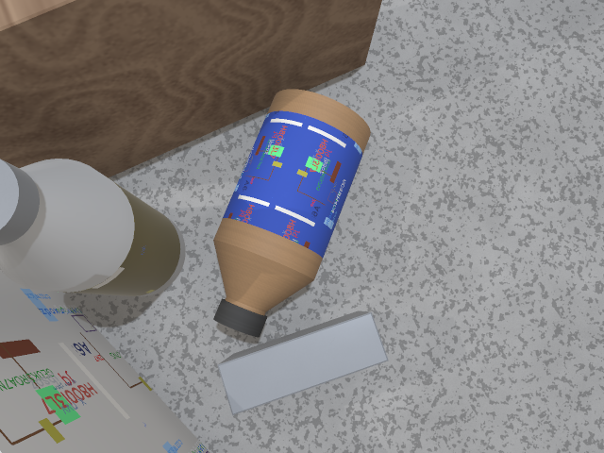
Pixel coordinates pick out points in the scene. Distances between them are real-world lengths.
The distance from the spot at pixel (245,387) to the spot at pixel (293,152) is 132 mm.
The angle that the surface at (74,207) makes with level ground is 64 deg.
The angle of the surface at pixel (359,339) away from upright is 90 deg.
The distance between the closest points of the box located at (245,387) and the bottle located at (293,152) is 6 mm.
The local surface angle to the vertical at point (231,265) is 43 deg.
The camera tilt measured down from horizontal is 81 deg.
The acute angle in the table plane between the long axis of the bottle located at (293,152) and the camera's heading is 20 deg.
